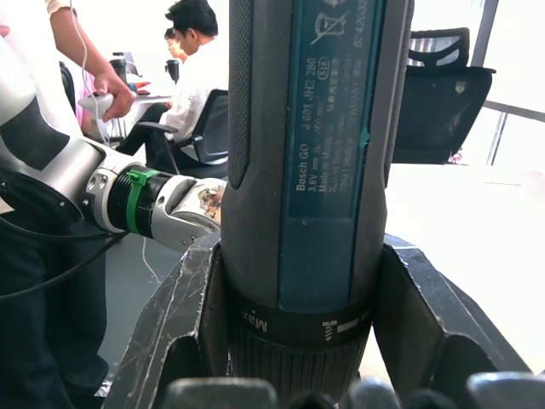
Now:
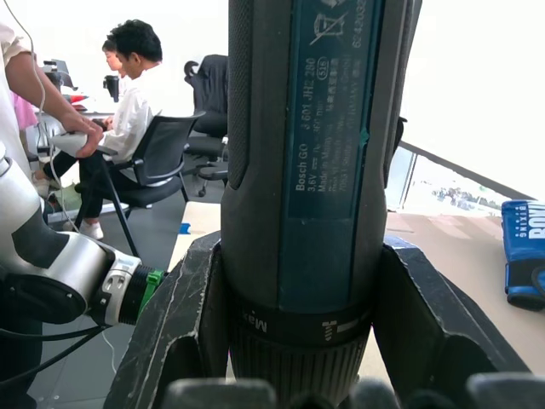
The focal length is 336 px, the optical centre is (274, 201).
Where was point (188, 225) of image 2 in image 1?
hidden
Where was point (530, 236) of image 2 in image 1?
out of view
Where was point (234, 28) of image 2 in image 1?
on the gripper
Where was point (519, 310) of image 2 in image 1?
out of view
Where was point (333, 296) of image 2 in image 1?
on the gripper
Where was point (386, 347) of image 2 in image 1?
on the gripper
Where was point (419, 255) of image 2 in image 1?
on the gripper
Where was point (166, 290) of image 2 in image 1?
on the gripper
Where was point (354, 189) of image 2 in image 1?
on the gripper
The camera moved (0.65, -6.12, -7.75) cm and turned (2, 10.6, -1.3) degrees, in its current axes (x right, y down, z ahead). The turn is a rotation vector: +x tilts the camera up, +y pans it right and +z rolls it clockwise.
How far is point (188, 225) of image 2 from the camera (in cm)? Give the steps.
Match in image 1: hidden, so can't triangulate
Depth by eye ~ 57.9 cm
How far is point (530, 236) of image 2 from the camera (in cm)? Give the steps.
Match in image 1: out of view, so can't triangulate
Depth by eye ~ 56.9 cm
